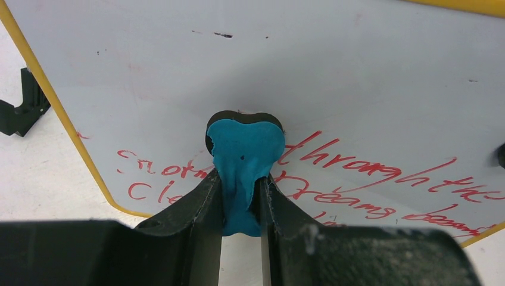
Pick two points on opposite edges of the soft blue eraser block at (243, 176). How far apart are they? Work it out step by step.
Actual size ≈ 6.1 cm
Edges: (243, 233), (245, 113)
Size in pixels = sqrt((245 - 243)^2 + (233 - 113)^2) = 120 px
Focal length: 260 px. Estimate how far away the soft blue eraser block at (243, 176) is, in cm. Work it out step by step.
Distance = focal length * actual size / size in pixels = 260 * 6.1 / 120 = 13.2 cm
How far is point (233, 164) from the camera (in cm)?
12.3
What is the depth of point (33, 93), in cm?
24.2
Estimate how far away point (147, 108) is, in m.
0.137
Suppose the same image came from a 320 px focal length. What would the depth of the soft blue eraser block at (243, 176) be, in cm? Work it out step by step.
Distance = focal length * actual size / size in pixels = 320 * 6.1 / 120 = 16.3 cm
